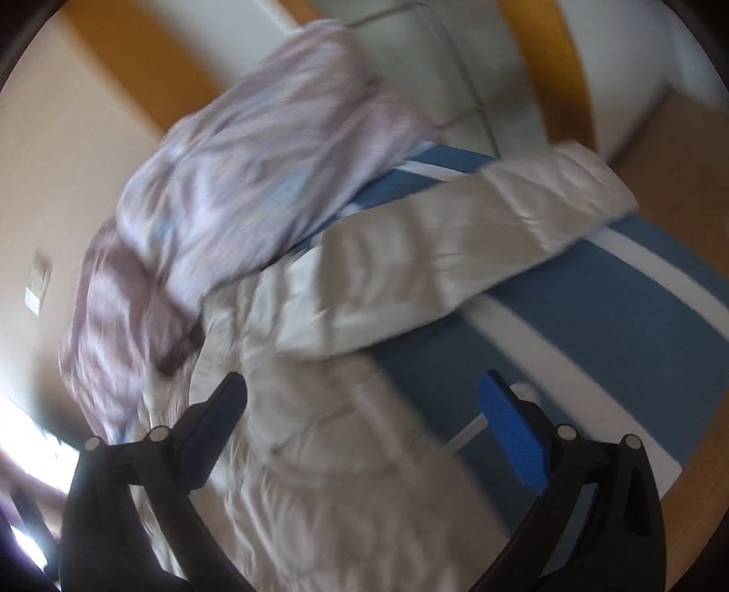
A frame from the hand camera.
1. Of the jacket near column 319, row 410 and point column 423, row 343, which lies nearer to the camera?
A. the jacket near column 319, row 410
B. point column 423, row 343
A. the jacket near column 319, row 410
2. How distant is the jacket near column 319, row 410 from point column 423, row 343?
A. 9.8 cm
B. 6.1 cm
A. 9.8 cm
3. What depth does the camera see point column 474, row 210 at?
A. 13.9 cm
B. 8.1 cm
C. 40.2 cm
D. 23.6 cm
D. 23.6 cm
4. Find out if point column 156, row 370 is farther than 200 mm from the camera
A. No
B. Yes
B. Yes
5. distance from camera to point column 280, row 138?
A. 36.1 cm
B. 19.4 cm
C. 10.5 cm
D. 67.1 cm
A. 36.1 cm
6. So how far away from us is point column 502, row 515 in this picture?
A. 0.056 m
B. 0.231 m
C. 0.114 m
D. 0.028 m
C. 0.114 m
